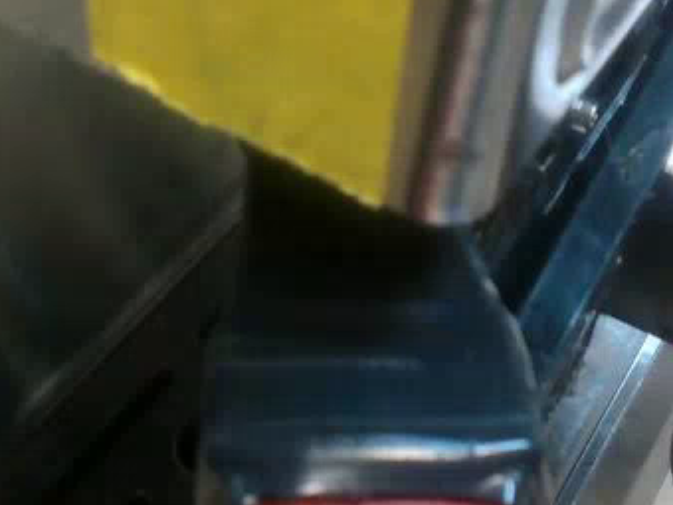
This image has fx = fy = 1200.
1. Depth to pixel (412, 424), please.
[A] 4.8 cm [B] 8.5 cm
B
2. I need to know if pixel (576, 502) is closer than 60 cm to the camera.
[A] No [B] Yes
B
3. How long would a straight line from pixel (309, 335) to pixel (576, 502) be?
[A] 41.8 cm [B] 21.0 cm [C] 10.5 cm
B
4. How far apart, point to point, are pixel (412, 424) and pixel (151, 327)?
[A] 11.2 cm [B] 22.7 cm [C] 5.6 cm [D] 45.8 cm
B
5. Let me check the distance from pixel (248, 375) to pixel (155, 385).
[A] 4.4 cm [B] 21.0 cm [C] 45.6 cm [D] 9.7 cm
B
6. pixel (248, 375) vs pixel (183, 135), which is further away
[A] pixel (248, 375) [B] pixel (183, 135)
B
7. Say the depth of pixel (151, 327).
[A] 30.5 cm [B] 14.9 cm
A
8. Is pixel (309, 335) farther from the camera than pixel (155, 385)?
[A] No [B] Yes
A
